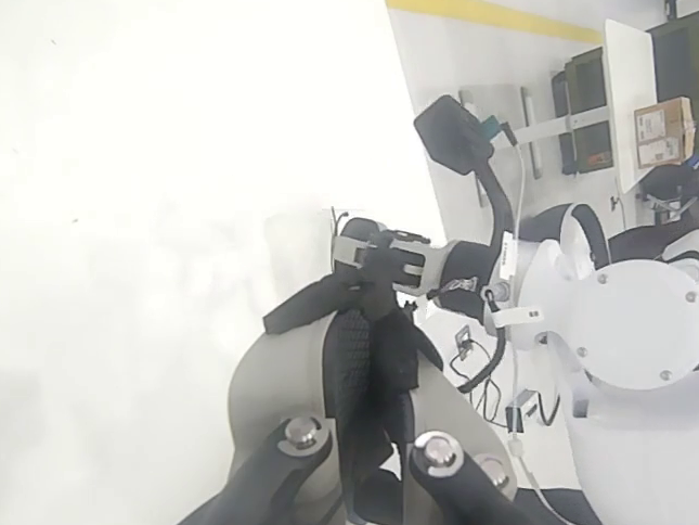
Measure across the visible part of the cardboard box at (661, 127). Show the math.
True size: about 23.9 cm
Endpoints: (656, 105), (671, 163)
Size in the image = sqrt((671 - 656)^2 + (163 - 105)^2) = 60 px
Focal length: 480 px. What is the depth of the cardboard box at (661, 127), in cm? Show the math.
Depth = focal length * true size / size in the image = 480 * 23.9 / 60 = 191.2 cm
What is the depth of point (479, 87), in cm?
223.9
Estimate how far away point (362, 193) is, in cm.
53.7
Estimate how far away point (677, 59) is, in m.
2.707
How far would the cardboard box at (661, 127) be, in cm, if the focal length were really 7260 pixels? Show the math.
Depth = focal length * true size / size in the image = 7260 * 23.9 / 60 = 2891.9 cm
